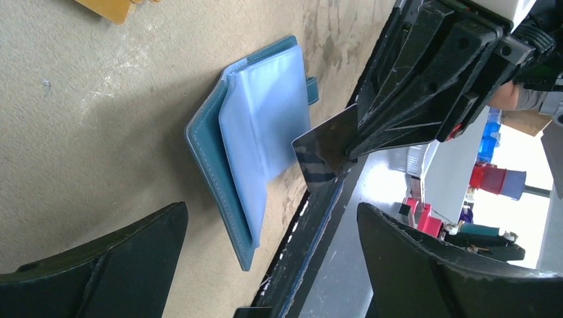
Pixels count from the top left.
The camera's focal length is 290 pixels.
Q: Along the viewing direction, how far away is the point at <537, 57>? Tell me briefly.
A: 21.6 cm from the camera.
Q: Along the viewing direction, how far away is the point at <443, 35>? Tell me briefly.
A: 19.4 cm from the camera.
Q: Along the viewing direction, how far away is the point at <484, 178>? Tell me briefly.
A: 242.4 cm from the camera.
